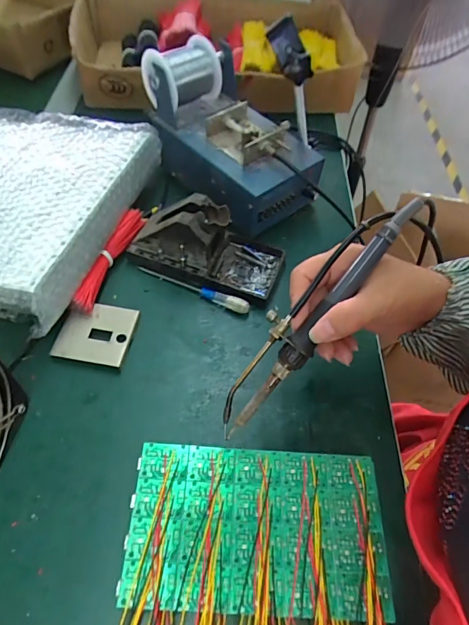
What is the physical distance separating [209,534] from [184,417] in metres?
0.101

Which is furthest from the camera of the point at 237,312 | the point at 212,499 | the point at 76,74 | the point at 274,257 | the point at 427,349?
the point at 76,74

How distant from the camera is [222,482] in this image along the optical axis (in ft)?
0.991

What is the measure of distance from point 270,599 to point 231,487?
2.82 inches

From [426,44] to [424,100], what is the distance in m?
1.643

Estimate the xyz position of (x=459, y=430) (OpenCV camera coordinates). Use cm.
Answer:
(14.7, 7.7, 27.0)

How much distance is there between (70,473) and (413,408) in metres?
0.387

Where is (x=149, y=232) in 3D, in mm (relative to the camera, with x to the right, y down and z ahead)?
(-88, -84, 431)

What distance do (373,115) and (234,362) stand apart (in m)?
0.941

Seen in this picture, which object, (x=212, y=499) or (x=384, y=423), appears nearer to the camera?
(x=212, y=499)

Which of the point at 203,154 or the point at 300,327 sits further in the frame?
the point at 203,154

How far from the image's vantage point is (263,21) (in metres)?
0.718

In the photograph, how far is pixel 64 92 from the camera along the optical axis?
634mm

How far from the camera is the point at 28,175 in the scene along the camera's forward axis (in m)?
0.445

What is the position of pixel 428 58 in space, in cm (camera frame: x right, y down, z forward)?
(35.8, -46.9, 76.4)

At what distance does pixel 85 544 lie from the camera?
29.5 cm

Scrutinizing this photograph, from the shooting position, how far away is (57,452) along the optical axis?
0.332m

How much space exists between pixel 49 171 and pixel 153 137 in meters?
0.125

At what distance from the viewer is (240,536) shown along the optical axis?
0.927ft

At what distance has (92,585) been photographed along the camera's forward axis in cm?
28.3

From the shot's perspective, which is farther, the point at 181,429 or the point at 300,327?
the point at 181,429

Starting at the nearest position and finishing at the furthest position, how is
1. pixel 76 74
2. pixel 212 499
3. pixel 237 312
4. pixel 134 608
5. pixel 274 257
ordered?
pixel 134 608 < pixel 212 499 < pixel 237 312 < pixel 274 257 < pixel 76 74

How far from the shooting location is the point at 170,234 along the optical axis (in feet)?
1.368
